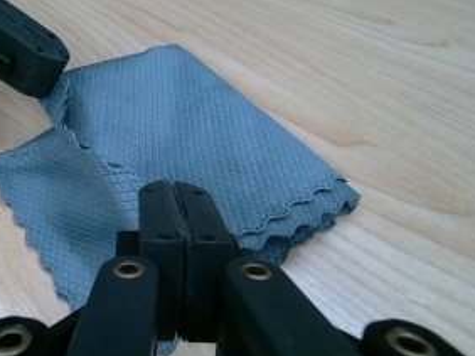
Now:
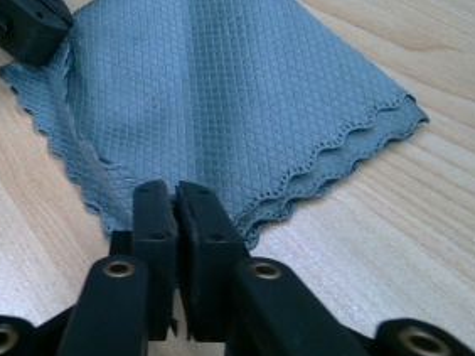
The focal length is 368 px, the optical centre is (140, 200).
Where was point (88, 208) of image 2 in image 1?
[58, 296]
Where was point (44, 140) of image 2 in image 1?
[22, 232]
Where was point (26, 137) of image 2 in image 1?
[7, 229]
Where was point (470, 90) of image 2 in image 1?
[384, 183]
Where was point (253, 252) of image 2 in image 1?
hidden
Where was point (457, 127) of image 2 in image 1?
[372, 218]
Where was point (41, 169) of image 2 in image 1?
[19, 260]
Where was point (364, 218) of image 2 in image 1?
hidden
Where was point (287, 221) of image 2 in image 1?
hidden
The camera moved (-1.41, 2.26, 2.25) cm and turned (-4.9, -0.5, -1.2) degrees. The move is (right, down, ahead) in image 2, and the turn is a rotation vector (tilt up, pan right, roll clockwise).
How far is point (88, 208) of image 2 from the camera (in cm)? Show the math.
In image 1: (58, 296)
Lens distortion: small
Corrected for the turn = (58, 296) rotated by (4.9, 0.5, 1.2) degrees = (61, 261)
Shift in y = 261 - 208 = 53 px
Pixels from centre = 261 - 200 = 61 px
Depth = (focal length * move down - pixels from centre * move ahead) / shift = (368 * 2.26 - 61 * 2.25) / 53 = (831.68 - 137.25) / 53 = 694.43 / 53 = 13.1 cm
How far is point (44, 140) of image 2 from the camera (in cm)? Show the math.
In image 1: (22, 232)
Lens distortion: small
Corrected for the turn = (22, 232) rotated by (4.9, 0.5, 1.2) degrees = (26, 198)
Shift in y = 198 - 140 = 58 px
Pixels from centre = 198 - 200 = -2 px
Depth = (focal length * move down - pixels from centre * move ahead) / shift = (368 * 2.26 - (-2) * 2.25) / 58 = (831.68 - (-4.5)) / 58 = 836.18 / 58 = 14.4 cm
